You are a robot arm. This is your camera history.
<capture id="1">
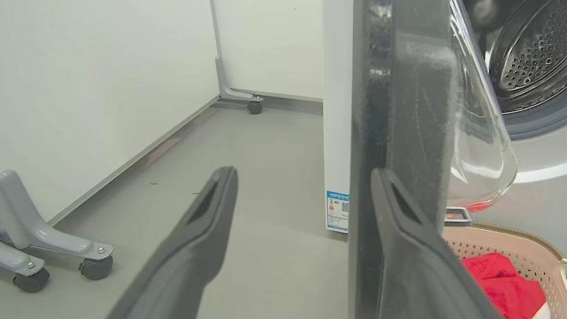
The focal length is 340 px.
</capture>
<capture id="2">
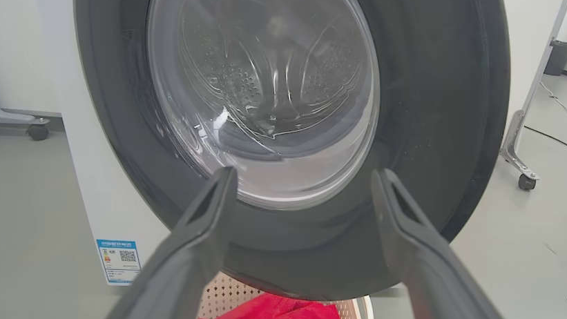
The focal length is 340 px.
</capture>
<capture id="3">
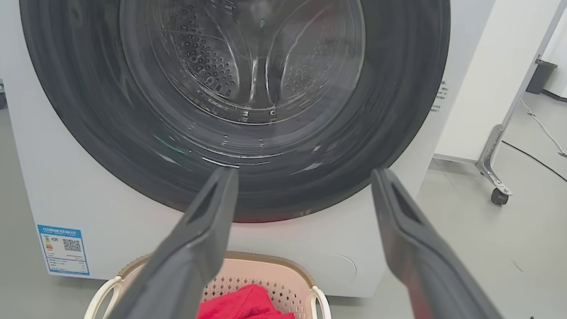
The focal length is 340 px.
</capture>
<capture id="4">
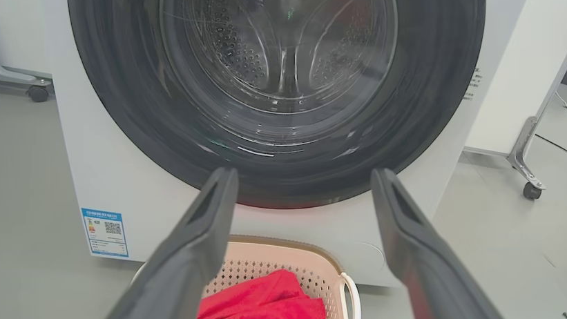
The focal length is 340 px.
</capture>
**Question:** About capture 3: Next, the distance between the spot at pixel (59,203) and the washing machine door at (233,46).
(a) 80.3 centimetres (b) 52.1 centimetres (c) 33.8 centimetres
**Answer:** c

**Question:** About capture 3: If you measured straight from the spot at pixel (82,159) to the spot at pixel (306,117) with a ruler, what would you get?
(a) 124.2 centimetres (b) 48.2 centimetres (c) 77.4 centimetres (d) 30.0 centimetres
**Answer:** d

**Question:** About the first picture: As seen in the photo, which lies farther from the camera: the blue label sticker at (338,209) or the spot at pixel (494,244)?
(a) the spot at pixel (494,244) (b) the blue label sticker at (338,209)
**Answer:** b

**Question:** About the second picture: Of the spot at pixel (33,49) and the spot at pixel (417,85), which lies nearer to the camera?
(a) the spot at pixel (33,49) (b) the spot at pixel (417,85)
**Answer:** b

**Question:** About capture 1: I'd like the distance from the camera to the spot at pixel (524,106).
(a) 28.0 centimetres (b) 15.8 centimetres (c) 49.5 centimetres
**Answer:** c

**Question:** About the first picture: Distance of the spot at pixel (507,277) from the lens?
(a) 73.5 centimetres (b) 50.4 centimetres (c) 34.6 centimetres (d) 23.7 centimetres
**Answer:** b

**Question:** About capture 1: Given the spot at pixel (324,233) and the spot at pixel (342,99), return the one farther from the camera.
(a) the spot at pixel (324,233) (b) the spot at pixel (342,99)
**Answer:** a

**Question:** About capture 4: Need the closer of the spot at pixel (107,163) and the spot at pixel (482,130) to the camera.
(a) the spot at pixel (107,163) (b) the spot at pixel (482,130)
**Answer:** a

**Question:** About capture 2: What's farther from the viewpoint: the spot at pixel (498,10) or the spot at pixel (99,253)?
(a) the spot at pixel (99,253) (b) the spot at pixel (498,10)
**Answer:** a

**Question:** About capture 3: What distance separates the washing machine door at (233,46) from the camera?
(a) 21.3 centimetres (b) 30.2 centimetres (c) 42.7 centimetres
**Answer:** c

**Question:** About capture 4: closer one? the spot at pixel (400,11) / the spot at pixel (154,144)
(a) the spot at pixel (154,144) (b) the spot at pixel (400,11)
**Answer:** b

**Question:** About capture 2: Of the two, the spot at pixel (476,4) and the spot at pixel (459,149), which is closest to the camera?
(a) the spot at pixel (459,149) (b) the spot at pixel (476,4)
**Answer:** b

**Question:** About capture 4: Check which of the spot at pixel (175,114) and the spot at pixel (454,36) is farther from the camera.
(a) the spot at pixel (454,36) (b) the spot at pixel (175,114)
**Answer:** b

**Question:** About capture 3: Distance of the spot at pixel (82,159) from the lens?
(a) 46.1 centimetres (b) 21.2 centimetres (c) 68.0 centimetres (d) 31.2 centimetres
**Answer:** a

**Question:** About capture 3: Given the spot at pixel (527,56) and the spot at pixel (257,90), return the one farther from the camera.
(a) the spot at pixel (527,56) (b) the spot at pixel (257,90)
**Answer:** a

